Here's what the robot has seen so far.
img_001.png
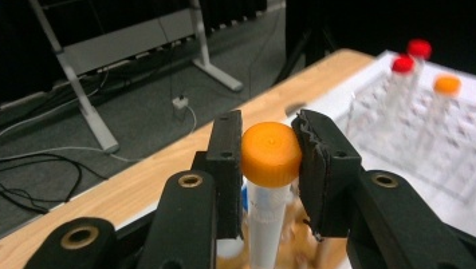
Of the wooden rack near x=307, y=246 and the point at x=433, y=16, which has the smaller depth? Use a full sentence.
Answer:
Checking the wooden rack near x=307, y=246 against the point at x=433, y=16, the one with less depth is the wooden rack near x=307, y=246.
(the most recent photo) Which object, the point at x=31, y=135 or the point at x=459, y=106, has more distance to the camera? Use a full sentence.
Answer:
Looking at the point at x=31, y=135 and the point at x=459, y=106, the one further back is the point at x=31, y=135.
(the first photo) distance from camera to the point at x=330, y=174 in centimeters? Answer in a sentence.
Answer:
The distance between the camera and the point at x=330, y=174 comes out to 7.6cm.
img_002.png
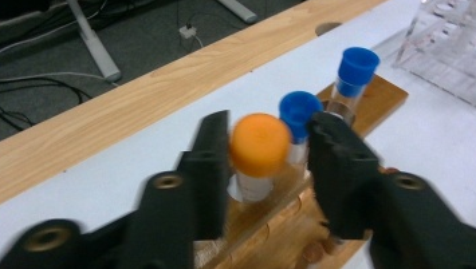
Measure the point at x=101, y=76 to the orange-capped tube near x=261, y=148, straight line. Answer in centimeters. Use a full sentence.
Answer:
The orange-capped tube near x=261, y=148 lies at a distance from the point at x=101, y=76 of about 136.5cm.
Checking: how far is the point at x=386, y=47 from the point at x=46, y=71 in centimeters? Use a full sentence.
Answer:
The segment joining the point at x=386, y=47 and the point at x=46, y=71 has a length of 146.8cm.
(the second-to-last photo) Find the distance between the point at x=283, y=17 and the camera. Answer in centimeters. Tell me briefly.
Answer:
The camera is separated from the point at x=283, y=17 by 247.3cm.
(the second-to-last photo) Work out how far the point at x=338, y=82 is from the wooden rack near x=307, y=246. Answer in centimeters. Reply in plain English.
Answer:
Straight-line distance, the point at x=338, y=82 to the wooden rack near x=307, y=246: 36.3cm.
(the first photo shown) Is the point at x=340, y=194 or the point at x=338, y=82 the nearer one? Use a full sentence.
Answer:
Checking the point at x=340, y=194 against the point at x=338, y=82, the one with less depth is the point at x=340, y=194.
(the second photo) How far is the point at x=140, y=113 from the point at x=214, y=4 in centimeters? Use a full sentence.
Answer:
Measured in 3D, the distance from the point at x=140, y=113 to the point at x=214, y=4 is 148.6cm.
